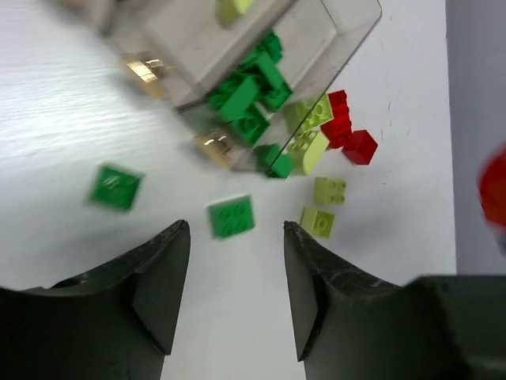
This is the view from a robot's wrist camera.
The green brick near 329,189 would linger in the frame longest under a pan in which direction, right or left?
right
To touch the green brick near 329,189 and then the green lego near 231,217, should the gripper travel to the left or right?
left
